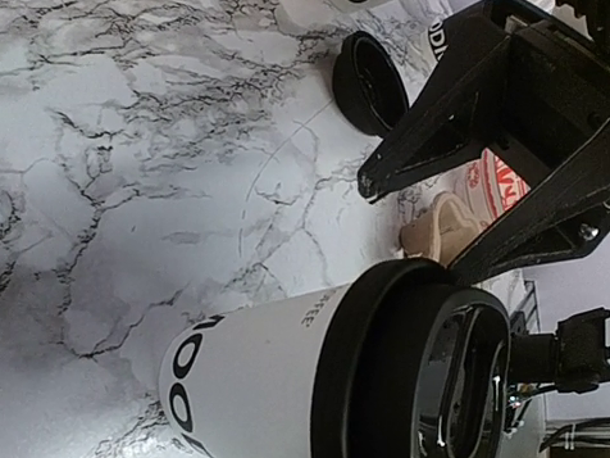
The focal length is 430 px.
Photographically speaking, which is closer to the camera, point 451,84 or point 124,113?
point 451,84

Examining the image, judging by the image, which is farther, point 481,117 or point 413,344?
point 481,117

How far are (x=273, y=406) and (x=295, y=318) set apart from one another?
0.025 metres

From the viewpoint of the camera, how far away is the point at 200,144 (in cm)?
20.9

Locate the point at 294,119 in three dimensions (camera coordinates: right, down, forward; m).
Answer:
(-0.007, -0.068, 0.265)

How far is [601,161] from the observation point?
10.9 centimetres

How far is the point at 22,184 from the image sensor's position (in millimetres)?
142

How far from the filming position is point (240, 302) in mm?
210

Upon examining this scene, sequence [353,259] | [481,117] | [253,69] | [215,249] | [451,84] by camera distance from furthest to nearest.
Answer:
[353,259] → [253,69] → [215,249] → [481,117] → [451,84]

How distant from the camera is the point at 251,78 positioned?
24.4 cm

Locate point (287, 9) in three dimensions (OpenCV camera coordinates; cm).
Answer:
(-1.3, -15.6, 28.3)

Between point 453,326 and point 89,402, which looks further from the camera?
point 89,402

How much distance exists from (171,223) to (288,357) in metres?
0.106

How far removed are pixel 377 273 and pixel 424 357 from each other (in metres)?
0.028

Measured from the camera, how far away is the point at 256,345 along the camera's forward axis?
121mm

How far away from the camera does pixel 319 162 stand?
276mm

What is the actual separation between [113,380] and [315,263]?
13.7 cm

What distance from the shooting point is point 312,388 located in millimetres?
95

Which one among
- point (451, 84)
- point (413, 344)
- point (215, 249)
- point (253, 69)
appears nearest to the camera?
point (413, 344)

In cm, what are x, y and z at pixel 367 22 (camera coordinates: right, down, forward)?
(5.6, -19.0, 36.5)

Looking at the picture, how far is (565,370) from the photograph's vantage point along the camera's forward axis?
1.317 feet

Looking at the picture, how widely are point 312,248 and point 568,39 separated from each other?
17.7cm

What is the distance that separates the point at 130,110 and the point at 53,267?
7.9 cm
